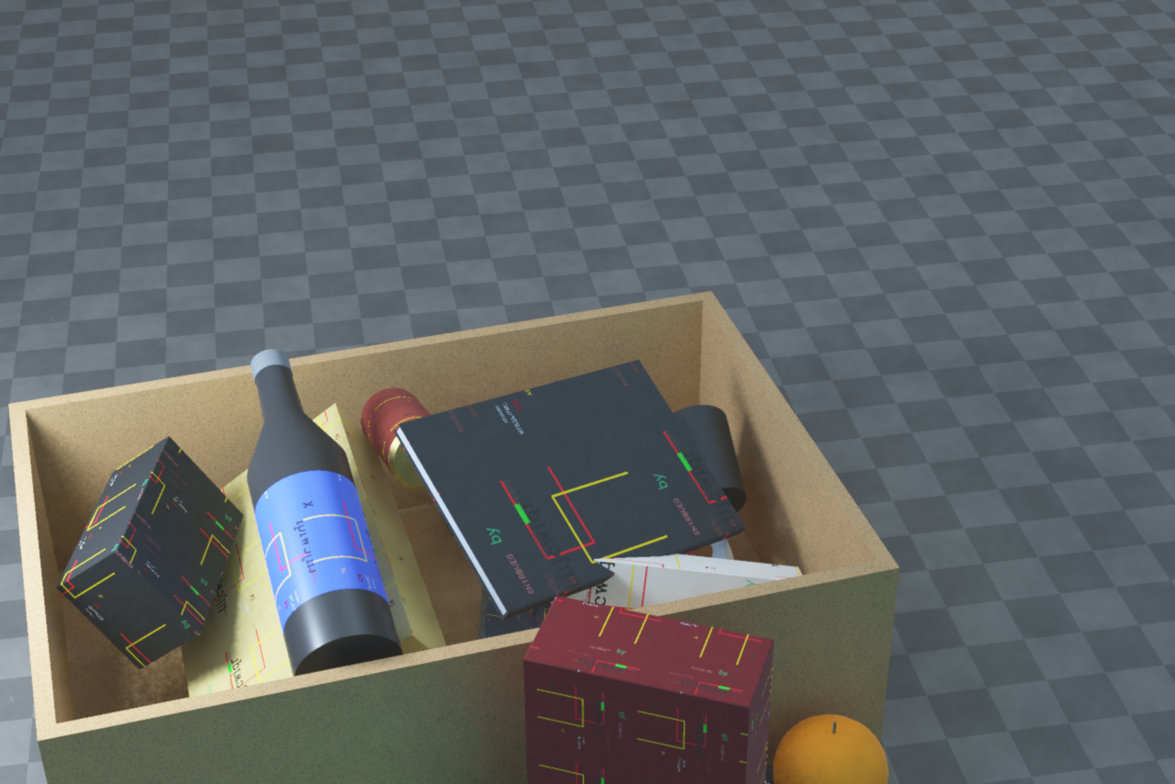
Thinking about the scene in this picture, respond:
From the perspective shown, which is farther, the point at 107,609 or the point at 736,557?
the point at 736,557

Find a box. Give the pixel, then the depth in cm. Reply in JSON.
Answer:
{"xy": [152, 554], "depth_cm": 142.1}

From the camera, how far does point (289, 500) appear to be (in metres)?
1.373

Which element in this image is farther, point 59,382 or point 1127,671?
point 59,382

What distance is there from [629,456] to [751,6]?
4.237 feet

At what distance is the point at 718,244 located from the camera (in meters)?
2.107

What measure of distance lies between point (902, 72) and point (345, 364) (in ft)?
3.671

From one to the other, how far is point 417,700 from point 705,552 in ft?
1.360

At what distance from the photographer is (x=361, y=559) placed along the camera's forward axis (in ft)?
4.420

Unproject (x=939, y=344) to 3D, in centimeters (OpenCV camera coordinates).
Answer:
(35.3, -4.7, 193.7)

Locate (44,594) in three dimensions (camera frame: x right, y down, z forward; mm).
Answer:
(-387, 144, 1376)

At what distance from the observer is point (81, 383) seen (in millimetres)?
1889

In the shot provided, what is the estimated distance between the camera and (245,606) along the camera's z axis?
1.483 meters

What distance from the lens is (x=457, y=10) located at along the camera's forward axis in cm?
264.6

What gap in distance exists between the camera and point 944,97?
2409 millimetres

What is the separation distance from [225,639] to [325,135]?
99.7 centimetres

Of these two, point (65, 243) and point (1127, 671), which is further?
point (65, 243)

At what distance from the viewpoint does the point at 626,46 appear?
100.16 inches
